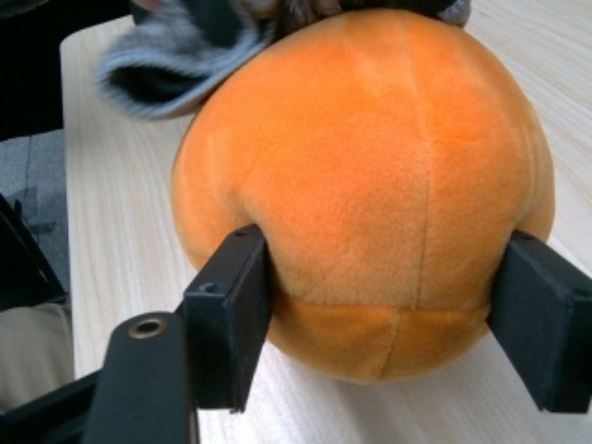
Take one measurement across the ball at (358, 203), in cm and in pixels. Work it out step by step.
Actual size ≈ 7.1 cm
Edges: (280, 283), (497, 61)
Size in pixels = √((497 − 280)² + (283 − 61)²) = 310 px
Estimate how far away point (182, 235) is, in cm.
11.1
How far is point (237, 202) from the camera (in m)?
0.09
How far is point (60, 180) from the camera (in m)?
1.30
